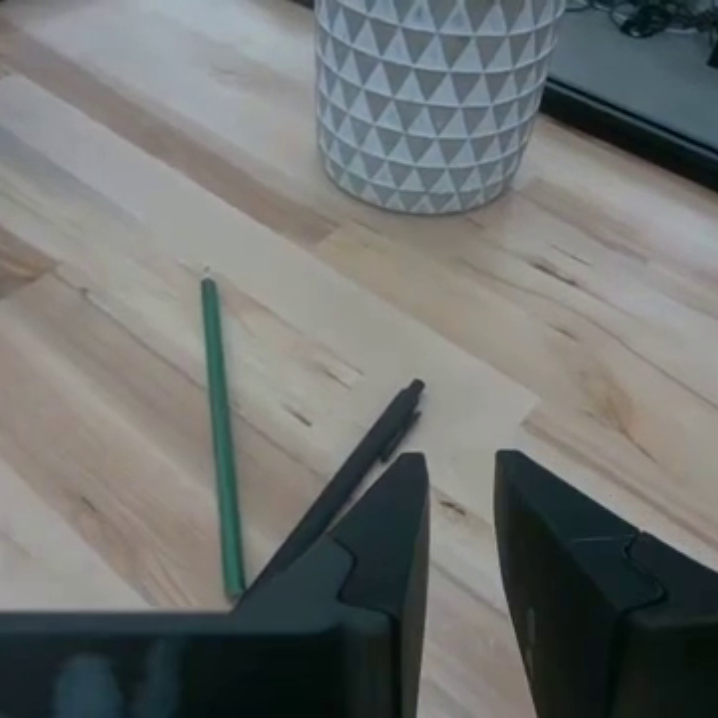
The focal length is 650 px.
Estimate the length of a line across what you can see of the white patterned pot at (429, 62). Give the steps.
Actual span: about 12.2 cm
Edge pixels: (318, 106), (537, 106)
Span in pixels = 537 - 318 = 219 px
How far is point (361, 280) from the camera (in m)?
0.347
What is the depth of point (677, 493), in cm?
27.9
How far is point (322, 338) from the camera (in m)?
0.319
